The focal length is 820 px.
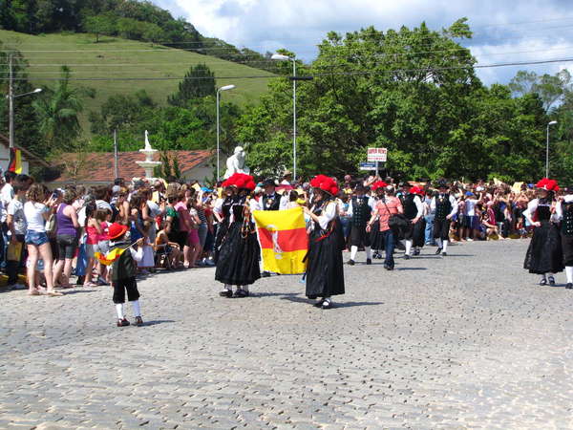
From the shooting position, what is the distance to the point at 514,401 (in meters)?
7.13

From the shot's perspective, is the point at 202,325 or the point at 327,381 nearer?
the point at 327,381

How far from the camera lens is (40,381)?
7.55 meters

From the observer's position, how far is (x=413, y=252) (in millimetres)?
23609

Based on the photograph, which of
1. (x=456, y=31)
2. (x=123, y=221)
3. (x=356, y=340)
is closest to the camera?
(x=356, y=340)

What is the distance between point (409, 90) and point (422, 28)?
423cm

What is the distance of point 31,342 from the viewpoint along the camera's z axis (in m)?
9.55

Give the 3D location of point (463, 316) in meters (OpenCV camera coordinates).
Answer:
(2.56, 1.47, 11.82)

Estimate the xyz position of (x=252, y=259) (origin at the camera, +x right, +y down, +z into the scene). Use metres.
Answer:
(-0.55, 0.72, 13.34)

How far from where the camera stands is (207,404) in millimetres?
6828

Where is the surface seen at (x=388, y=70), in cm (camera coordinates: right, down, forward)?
(643, -914, 5178)

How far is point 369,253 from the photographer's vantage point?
20.0 metres

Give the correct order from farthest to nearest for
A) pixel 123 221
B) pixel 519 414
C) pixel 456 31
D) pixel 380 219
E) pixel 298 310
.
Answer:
1. pixel 456 31
2. pixel 380 219
3. pixel 123 221
4. pixel 298 310
5. pixel 519 414

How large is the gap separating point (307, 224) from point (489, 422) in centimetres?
751

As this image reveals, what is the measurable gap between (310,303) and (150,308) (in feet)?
8.25

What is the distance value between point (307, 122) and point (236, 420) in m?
45.9

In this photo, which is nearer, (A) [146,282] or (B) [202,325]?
(B) [202,325]

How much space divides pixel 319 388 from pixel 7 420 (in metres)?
2.72

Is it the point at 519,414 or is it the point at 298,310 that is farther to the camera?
the point at 298,310

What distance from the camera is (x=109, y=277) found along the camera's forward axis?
16.0 meters

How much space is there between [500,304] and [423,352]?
4.44 meters

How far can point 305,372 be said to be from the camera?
8086mm

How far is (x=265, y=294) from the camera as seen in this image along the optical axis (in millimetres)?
14031
